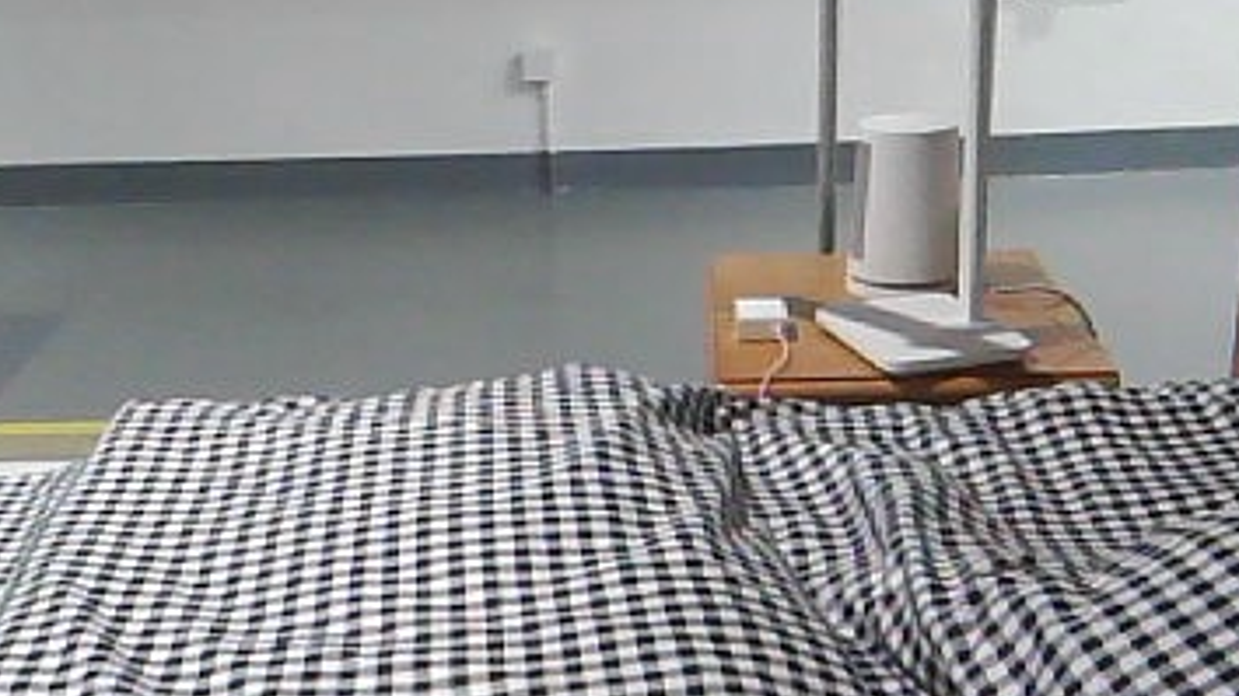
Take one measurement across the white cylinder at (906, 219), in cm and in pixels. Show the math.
Actual span: about 18.7 cm
Opposite edges: (903, 286), (911, 115)
Apparent span = sqrt((911 - 903)^2 + (286 - 115)^2) = 171 px
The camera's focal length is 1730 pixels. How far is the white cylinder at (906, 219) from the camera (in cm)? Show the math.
Depth = focal length * actual span / apparent span = 1730 * 18.7 / 171 = 189.2 cm
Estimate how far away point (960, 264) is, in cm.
181.2
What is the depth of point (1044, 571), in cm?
103.6
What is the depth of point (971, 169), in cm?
174.6
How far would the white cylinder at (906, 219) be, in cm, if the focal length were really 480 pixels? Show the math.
Depth = focal length * actual span / apparent span = 480 * 18.7 / 171 = 52.5 cm
